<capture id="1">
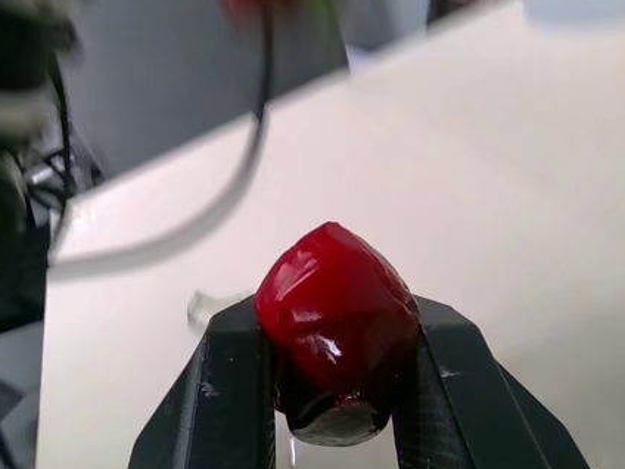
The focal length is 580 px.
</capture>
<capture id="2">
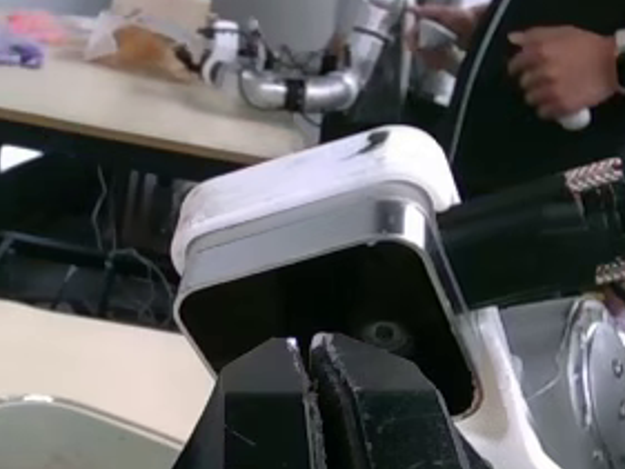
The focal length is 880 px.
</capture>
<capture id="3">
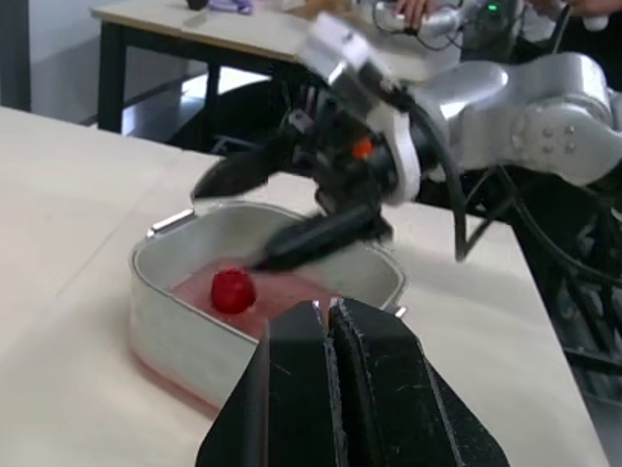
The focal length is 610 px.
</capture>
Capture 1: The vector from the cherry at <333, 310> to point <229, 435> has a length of 22 millimeters.
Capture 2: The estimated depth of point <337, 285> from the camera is 141 millimeters.
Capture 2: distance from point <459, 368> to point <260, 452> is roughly 87 millimeters
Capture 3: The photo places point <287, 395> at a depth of 67 millimeters.
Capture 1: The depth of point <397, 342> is 76 millimeters.
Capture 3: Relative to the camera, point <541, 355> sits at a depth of 489 millimeters.
